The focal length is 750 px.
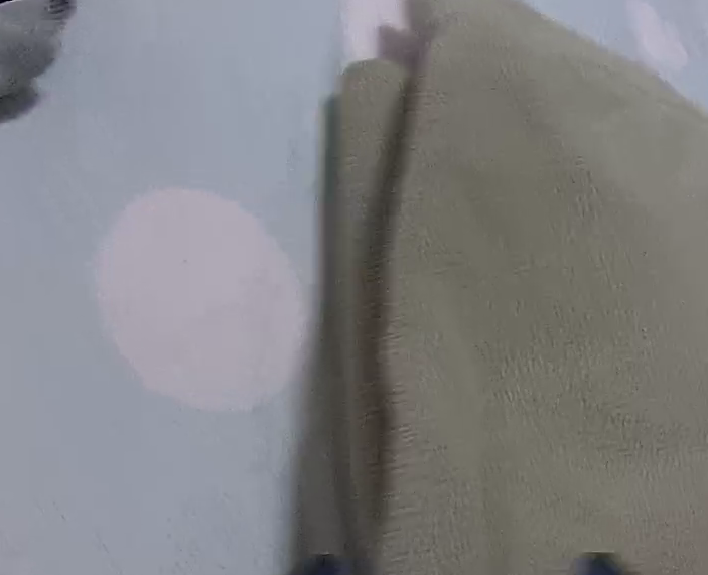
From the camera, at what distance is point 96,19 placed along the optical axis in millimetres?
253

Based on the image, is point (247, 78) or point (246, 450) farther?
point (247, 78)

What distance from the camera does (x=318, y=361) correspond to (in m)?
0.237

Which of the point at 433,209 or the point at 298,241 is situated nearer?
the point at 433,209

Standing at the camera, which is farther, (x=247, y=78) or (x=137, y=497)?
(x=247, y=78)

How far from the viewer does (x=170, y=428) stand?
20.2 cm

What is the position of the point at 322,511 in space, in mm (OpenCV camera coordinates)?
(-10, 64, 213)

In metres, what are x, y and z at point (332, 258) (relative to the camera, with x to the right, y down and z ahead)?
(-0.007, -0.010, 0.258)

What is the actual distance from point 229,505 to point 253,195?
104 millimetres

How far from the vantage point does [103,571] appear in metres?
0.174

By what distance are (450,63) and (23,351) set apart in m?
0.152

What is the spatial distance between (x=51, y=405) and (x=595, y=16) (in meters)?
0.431

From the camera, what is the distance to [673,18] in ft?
1.846

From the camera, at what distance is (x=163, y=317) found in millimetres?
216

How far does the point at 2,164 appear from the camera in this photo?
21.0 cm

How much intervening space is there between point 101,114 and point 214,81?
0.158 feet

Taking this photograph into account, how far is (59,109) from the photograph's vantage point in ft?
0.752
